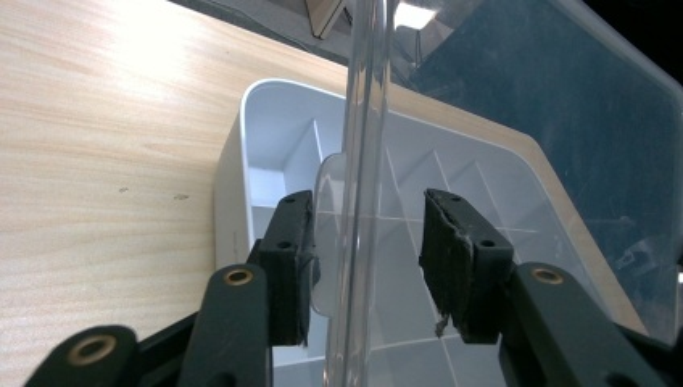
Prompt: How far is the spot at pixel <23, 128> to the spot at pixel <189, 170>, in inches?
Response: That's roughly 3.6 in.

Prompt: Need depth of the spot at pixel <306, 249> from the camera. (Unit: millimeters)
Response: Looks like 83 mm.

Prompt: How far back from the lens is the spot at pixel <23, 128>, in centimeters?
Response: Somewhere near 20.2 cm.

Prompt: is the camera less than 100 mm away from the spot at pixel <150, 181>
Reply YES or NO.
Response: NO

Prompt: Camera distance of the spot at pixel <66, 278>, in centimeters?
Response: Approximately 17.7 cm.

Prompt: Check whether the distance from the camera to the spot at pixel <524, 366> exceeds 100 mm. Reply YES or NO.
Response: NO

